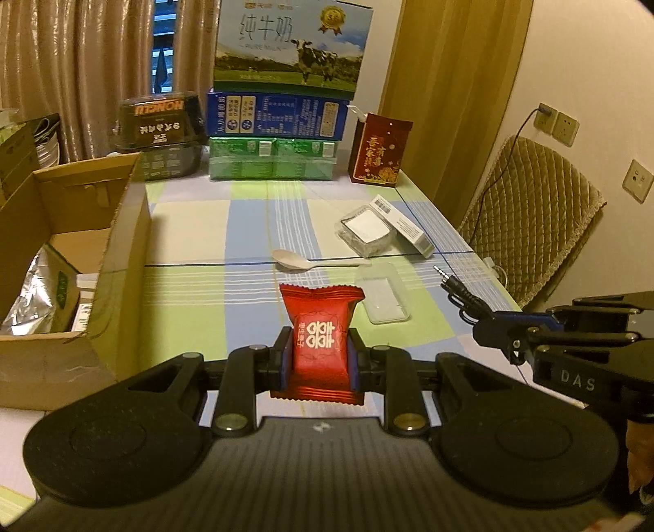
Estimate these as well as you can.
The depth of point x=444, y=78 is 0.741 metres.
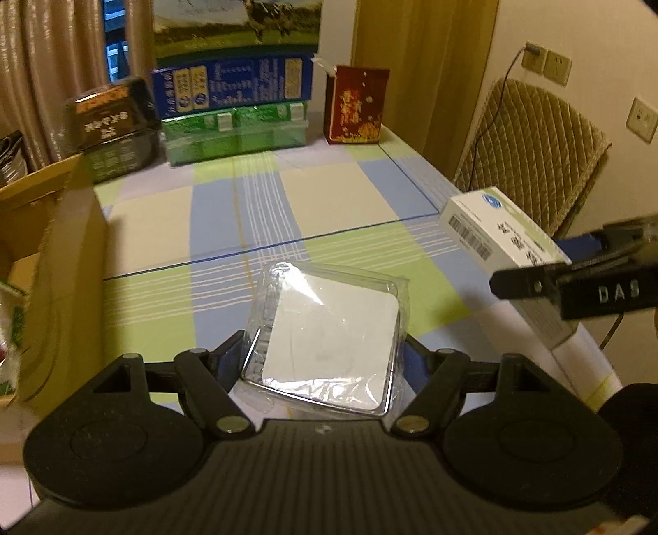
The depth of point x=178, y=129 is 0.452 metres.
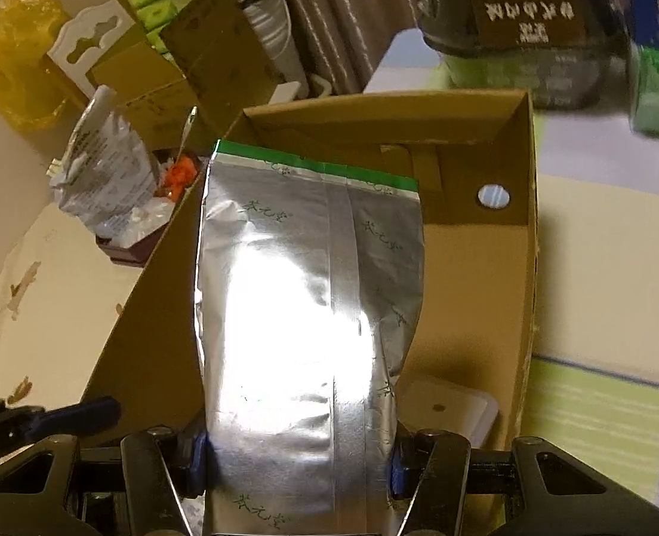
The depth of point x=547, y=205 is 0.345 metres.
